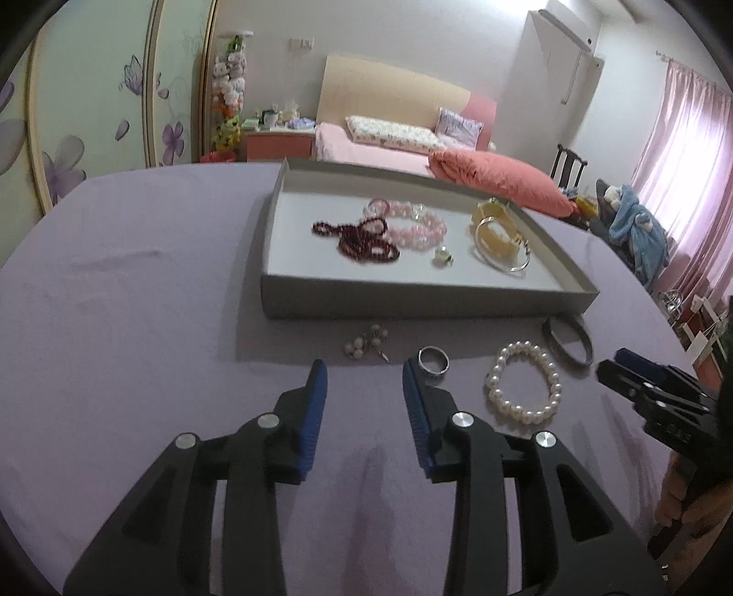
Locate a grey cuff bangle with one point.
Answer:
(568, 342)

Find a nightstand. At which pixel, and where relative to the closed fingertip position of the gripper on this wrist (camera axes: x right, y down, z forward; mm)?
[279, 139], offset (-559, -1078, 1437)

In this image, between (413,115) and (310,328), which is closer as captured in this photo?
(310,328)

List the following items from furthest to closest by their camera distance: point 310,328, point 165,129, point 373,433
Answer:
1. point 165,129
2. point 310,328
3. point 373,433

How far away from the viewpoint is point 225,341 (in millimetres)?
150

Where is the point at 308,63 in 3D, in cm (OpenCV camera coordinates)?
(-40.5, -167.9, 145.6)

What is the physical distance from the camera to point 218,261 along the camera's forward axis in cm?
19.6

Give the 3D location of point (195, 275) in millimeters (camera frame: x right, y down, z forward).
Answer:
(-125, -17, 180)

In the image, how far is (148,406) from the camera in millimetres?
108

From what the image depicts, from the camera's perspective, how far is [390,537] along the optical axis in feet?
0.308

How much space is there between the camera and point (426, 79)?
1.637 metres

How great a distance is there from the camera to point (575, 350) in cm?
21.0

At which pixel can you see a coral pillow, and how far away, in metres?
[499, 179], 1.093 metres

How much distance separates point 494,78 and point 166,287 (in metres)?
2.740

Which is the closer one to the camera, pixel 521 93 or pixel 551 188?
pixel 551 188

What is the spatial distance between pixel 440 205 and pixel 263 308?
27.5 cm

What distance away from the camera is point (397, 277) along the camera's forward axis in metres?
0.223

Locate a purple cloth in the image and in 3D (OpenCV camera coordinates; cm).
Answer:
[137,321], at (-15.1, 1.4, 14.1)

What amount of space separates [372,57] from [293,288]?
7.291 feet

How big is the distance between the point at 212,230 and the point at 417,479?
0.245 metres

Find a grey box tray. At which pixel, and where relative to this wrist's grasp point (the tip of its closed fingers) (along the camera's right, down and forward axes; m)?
(412, 300), offset (0.030, -0.034, 0.047)

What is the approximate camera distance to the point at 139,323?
0.460ft

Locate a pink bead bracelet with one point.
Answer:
(417, 220)
